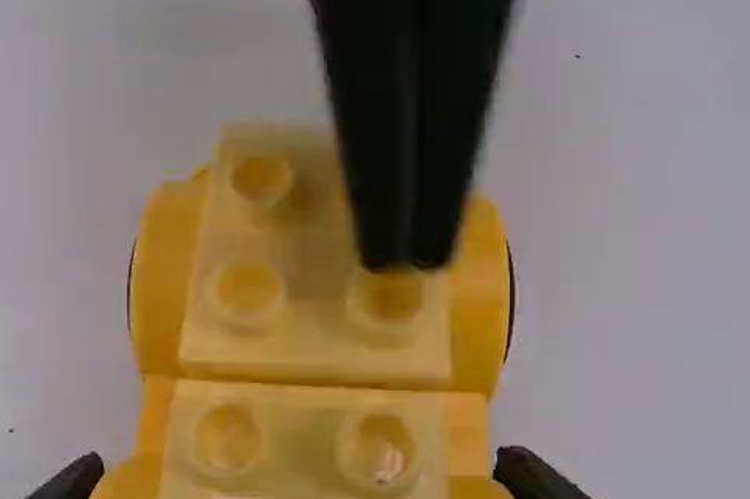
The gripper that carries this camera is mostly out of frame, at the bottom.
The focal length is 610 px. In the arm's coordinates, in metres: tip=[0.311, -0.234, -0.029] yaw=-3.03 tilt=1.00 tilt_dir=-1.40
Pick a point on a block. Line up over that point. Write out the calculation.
Block: pixel (284, 309)
Where the gripper would land: (303, 484)
Gap right in the image ≈ 0.001 m
Gap up in the image ≈ 0.015 m
Image right, in the arm's axes = (cos(yaw), sin(yaw)) = (cos(-3.03), sin(-3.03)) = (-0.994, -0.111)
Image up, in the arm's axes = (-sin(yaw), cos(yaw)) = (0.111, -0.994)
Move = gap right × image right + gap up × image up = 0.001 × (-0.994, -0.111) + 0.015 × (0.111, -0.994) = (0.001, -0.015) m
Target = tip + move = (0.311, -0.234) + (0.001, -0.015) = (0.312, -0.249) m
Distance to move = √(0.001² + (-0.015)²) = 0.015 m
Lined up already (within 0.02 m)? 0.015 < 0.02, so yes
